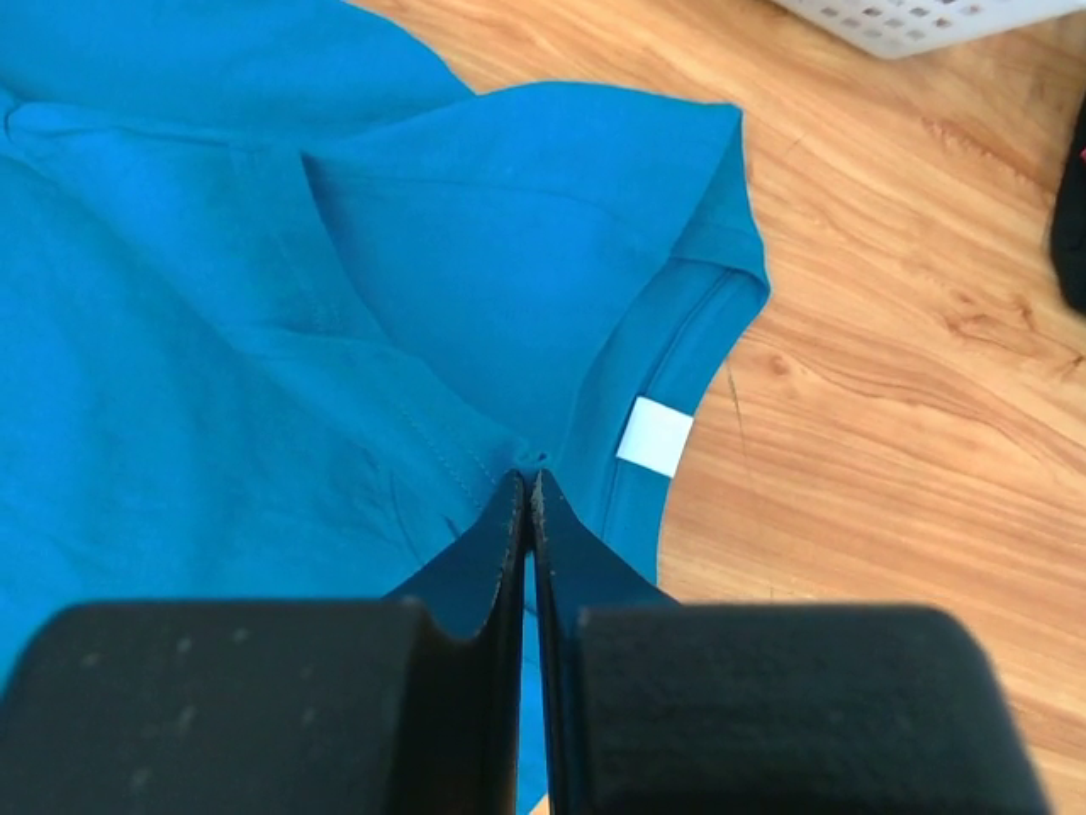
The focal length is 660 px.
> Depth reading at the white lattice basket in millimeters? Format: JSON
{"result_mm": 261}
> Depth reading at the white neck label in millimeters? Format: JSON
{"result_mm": 256}
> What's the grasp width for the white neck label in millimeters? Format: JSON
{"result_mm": 24}
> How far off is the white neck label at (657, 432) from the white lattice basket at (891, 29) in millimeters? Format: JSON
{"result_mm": 188}
